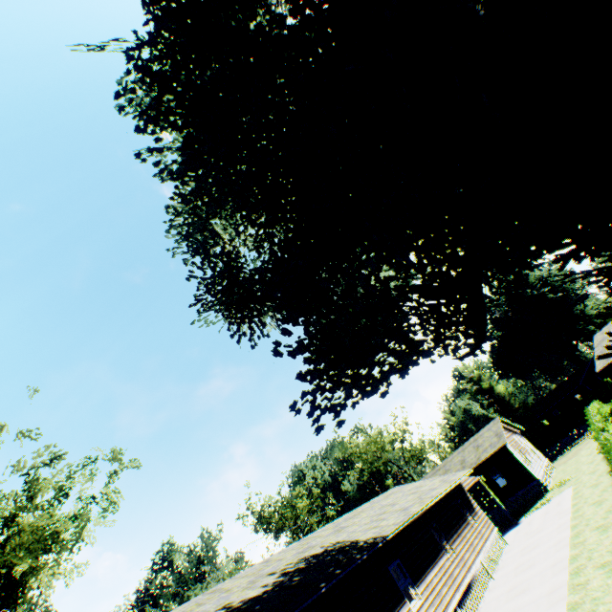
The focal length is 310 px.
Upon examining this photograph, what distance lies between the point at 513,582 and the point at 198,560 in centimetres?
8491

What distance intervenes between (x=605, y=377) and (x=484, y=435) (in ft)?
152

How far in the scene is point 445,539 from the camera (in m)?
17.2

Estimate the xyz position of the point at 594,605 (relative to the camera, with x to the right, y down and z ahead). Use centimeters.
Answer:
(889, 925, 944)

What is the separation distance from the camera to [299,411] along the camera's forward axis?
12.5 metres

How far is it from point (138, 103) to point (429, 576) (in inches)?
965

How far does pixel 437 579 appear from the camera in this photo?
572 inches

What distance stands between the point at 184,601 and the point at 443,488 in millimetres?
85528

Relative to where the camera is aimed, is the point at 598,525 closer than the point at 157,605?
Yes

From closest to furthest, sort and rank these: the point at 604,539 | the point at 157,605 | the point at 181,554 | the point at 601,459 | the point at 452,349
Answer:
the point at 452,349
the point at 604,539
the point at 601,459
the point at 157,605
the point at 181,554

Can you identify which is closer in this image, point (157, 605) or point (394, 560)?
point (394, 560)

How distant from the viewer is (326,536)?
52.9ft

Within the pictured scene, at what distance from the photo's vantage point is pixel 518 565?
16328 millimetres

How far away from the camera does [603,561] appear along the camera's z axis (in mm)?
11195

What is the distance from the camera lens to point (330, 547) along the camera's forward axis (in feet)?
45.4

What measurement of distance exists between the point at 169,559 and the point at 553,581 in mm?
87400

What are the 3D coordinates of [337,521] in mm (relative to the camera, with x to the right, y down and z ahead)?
(1969, 13664, 19391)

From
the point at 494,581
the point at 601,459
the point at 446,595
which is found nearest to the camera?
the point at 446,595

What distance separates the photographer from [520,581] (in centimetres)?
1443

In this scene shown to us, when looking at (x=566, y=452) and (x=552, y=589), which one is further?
(x=566, y=452)

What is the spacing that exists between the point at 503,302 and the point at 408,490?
67993mm

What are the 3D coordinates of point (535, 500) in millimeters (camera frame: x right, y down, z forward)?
(19810, 16832, 26469)

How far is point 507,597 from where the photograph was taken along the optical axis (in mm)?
13984
